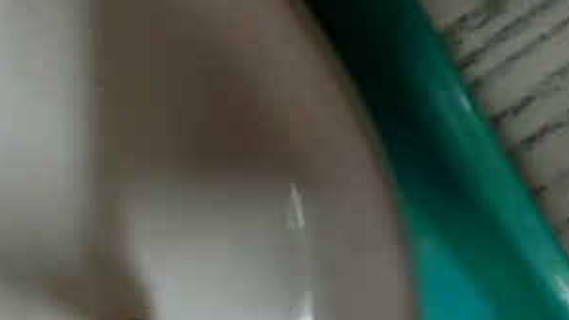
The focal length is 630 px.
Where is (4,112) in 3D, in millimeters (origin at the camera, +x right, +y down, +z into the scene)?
(-36, -6, 79)

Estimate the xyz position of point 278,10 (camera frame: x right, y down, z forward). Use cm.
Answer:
(-0.1, -1.7, 7.0)

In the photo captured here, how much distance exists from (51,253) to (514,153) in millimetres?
68

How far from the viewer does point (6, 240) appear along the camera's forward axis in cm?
8.9

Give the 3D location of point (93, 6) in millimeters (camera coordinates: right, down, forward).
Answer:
(-22, -18, 72)

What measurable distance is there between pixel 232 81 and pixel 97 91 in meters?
0.017

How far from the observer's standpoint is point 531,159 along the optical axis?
0.296ft

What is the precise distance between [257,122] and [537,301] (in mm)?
48

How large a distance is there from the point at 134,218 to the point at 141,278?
10 mm

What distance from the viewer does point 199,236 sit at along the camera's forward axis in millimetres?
88

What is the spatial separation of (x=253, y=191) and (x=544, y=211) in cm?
4.5

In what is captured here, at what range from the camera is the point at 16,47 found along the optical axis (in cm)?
7.4

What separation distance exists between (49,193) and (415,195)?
50mm

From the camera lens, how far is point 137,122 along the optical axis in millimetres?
80

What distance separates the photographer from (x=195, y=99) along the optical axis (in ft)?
0.256

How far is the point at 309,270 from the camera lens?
0.089 m

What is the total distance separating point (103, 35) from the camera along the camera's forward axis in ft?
0.242

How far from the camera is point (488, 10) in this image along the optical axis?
0.077 metres
